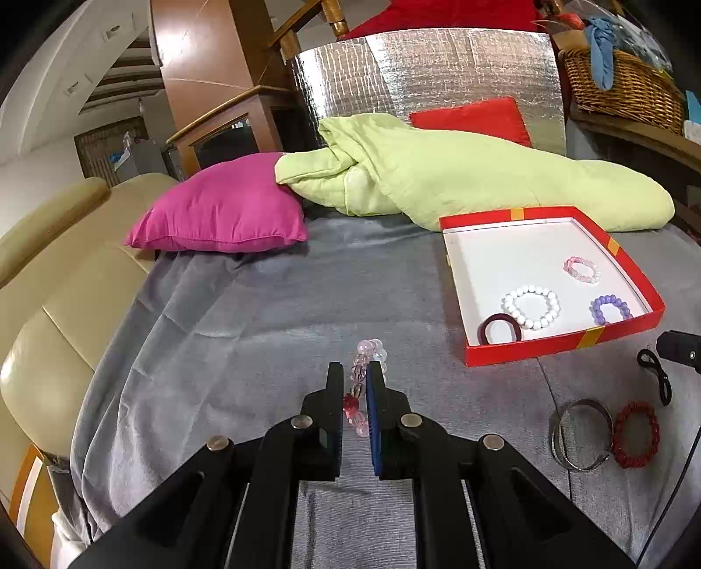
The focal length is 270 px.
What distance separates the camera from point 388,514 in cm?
14.2

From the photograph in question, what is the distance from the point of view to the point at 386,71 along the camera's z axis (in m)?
0.687

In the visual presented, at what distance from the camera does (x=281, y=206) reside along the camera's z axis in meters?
0.460

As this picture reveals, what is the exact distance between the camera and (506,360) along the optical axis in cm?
21.4

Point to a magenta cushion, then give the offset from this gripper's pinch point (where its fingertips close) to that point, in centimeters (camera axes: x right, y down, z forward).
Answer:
(218,215), offset (-25.1, -19.8, 32.2)

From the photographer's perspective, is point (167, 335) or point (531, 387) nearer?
point (531, 387)

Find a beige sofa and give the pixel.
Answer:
(47,306)

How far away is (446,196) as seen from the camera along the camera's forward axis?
1.276 ft

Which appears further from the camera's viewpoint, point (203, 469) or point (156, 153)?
point (156, 153)

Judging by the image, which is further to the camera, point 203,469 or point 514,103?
point 514,103

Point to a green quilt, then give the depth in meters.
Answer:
(460, 174), 0.368 meters

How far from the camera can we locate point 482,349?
0.211 meters

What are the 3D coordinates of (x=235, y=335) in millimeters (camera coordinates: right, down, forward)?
(-163, 49, 356)

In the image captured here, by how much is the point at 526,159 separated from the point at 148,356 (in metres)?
0.714

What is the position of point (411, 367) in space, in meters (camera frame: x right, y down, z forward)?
(0.057, 0.063, 0.242)

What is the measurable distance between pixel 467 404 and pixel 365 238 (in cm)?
36.9

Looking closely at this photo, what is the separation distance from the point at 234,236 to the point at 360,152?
27.4cm

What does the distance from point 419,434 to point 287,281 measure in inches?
15.93

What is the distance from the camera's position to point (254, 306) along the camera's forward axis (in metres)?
0.403

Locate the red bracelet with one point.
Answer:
[635,435]

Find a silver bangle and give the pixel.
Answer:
(578, 433)

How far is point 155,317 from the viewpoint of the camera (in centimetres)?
42.6
